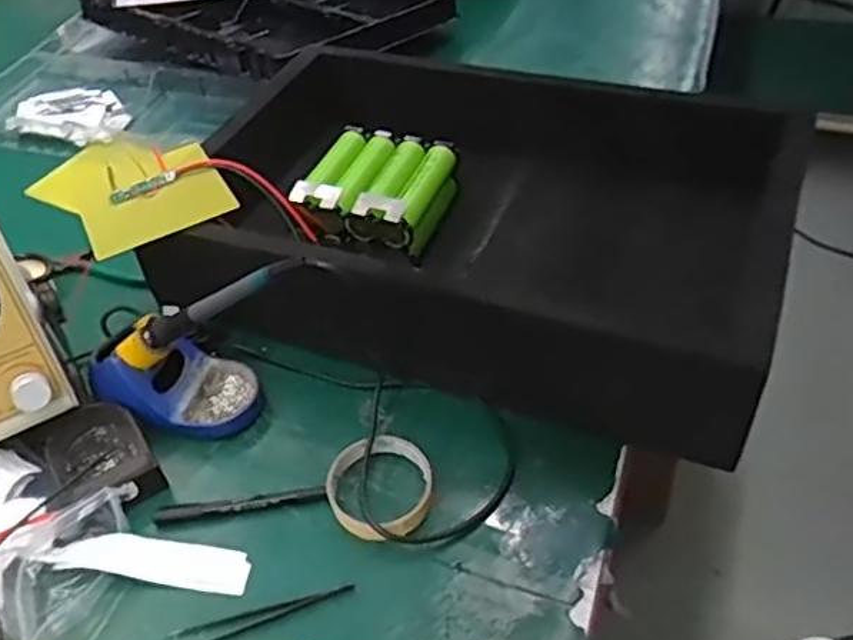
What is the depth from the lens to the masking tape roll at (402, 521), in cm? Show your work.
Edges: (324, 485), (433, 484)
Actual size across the line of sight ≈ 8.5 cm
Size in the image = sqrt((433 - 324)^2 + (485 - 484)^2) = 109 px
Focal length ≈ 800 px
Depth = focal length * actual size / size in the image = 800 * 8.5 / 109 = 62.4 cm
